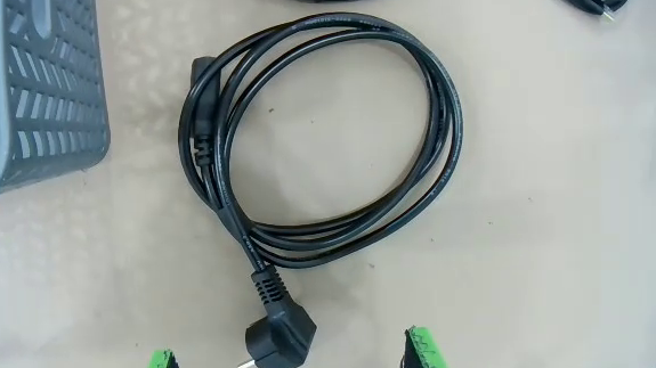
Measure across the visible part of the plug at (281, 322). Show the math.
Physical span ≈ 3.4 cm
Endpoints: (260, 319), (315, 327)
Apparent span = √((315 - 260)² + (327 - 319)²) = 56 px
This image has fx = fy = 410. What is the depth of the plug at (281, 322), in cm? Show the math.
Distance = focal length × physical span / apparent span = 410 × 3.4 / 56 = 24.9 cm
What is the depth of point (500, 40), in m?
0.241
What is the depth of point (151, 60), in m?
0.232
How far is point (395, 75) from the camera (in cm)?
24.2
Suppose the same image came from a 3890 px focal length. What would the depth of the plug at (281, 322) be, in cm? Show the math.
Distance = focal length × physical span / apparent span = 3890 × 3.4 / 56 = 236.2 cm
